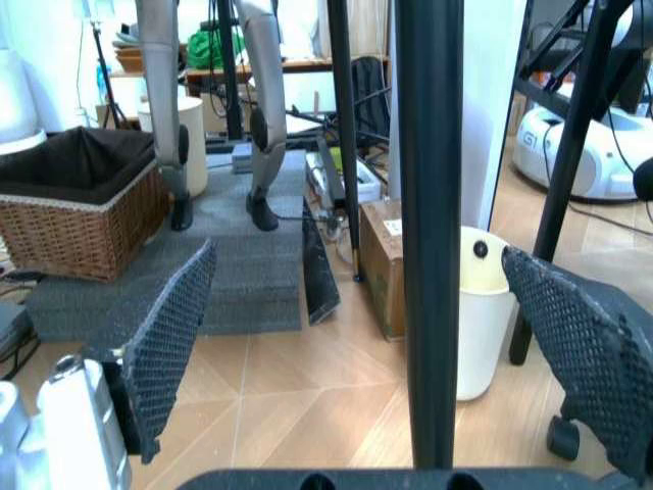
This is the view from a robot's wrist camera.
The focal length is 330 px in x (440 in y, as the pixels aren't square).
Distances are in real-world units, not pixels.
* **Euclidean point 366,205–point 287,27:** 162.5 cm
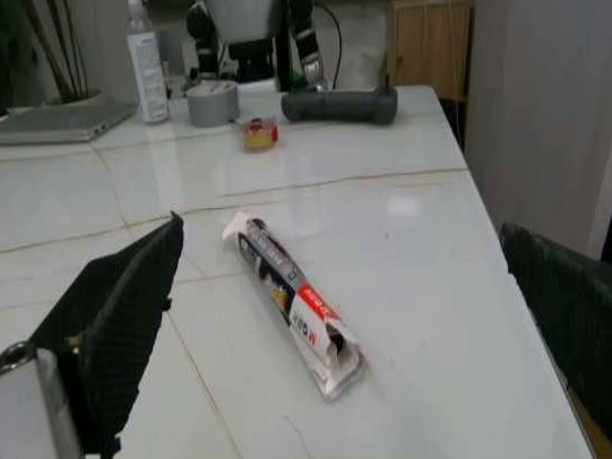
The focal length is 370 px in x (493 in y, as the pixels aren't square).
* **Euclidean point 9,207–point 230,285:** 40.7 cm
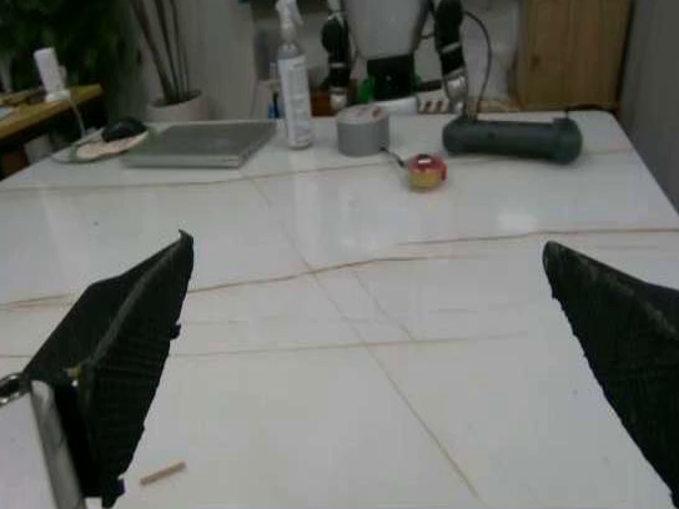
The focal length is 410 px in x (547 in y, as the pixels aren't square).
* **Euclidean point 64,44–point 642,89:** 287.8 cm
